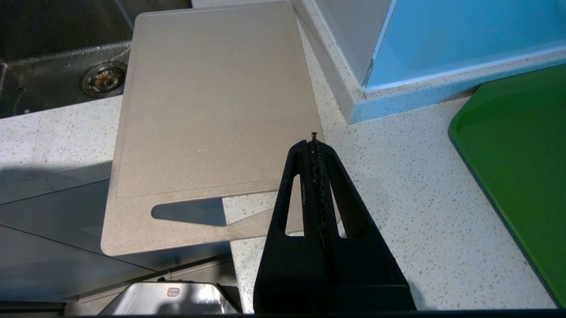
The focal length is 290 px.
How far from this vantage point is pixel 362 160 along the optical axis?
0.322 meters

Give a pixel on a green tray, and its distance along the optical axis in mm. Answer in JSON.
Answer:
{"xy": [522, 168], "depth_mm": 313}

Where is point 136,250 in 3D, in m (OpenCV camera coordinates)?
(-0.150, 0.090, 0.281)

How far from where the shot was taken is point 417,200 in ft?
0.980

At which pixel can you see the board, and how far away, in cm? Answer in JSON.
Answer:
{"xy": [212, 101], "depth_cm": 36.2}

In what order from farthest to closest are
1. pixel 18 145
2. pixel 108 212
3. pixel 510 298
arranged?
pixel 18 145
pixel 108 212
pixel 510 298

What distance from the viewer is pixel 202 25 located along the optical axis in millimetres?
430

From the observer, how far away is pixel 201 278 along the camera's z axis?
106.3 cm

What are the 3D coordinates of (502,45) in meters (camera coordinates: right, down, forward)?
(0.240, -0.129, 0.308)

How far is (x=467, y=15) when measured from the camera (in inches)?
10.02

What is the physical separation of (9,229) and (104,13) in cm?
48.9

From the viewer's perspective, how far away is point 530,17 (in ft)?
0.921

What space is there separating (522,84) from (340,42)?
0.229m

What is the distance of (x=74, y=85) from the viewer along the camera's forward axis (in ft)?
2.148

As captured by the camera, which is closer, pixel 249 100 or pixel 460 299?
pixel 460 299

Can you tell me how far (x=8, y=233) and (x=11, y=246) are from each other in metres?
0.071

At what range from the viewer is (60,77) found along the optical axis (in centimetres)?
66.6

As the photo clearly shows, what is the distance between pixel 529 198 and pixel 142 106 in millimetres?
464

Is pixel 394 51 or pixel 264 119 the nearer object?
pixel 394 51
